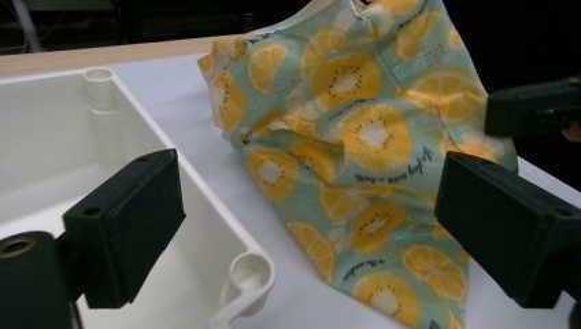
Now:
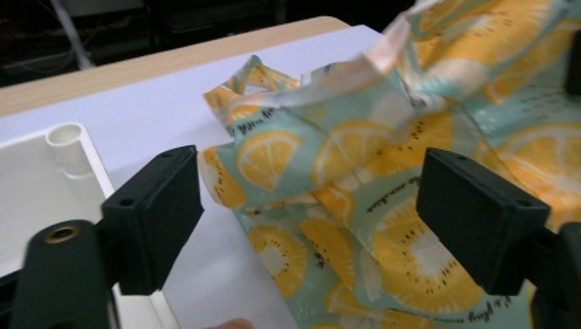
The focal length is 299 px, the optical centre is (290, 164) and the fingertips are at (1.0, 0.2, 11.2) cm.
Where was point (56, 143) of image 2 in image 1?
[92, 79]
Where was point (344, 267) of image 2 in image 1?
[324, 168]
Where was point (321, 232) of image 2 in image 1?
[303, 149]
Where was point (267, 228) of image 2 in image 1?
[263, 151]
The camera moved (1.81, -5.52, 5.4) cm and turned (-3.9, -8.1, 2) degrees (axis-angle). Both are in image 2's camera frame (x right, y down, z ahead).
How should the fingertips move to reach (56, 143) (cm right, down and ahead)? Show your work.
In image 1: (92, 79)
Lens distortion: small
Corrected for the turn = (92, 79) rotated by (3.9, 8.1, -2) degrees = (142, 70)
Shift in x = 142 − 56 = 86 px
Pixels from centre = 142 − 290 = -148 px
Depth = (focal length × move right − pixels from centre × move ahead) ÷ shift = (299 × 1.81 − (-148) × 5.4) ÷ 86 = (541.19 − (-799.2)) ÷ 86 = 1340.39 ÷ 86 = 15.6 cm
Right of the camera ≈ -12.4 cm
Down from the camera ≈ -1.1 cm
From the fingertips = (right, down, depth) − fingertips = (-12.4, -1.1, 15.6) − (1.0, 0.2, 11.2) = (-13.4, -1.3, 4.4) cm
Between the fingers? no
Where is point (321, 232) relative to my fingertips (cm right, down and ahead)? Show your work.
In image 1: (303, 149)
Lens distortion: small
Corrected for the turn = (303, 149) rotated by (3.9, 8.1, -2) degrees = (345, 127)
Shift in y = 127 − 232 = -105 px
Pixels from centre = 127 − 164 = -37 px
Depth = (focal length × move down − pixels from centre × move ahead) ÷ shift = (299 × (-5.52) − (-37) × 5.4) ÷ (-105) = (-1650.48 − (-199.8)) ÷ (-105) = -1450.68 ÷ (-105) = 13.8 cm
Right of the camera = (x − centre x) × depth ÷ focal length = (321 − 290) × 13.8 ÷ 299 = 1.4 cm
Down from the camera = (y − centre y) × depth ÷ focal length = (232 − 164) × 13.8 ÷ 299 = 3.1 cm
From the fingertips = (right, down, depth) − fingertips = (1.4, 3.1, 13.8) − (1.0, 0.2, 11.2) = (0.4, 2.9, 2.6) cm
Between the fingers? no
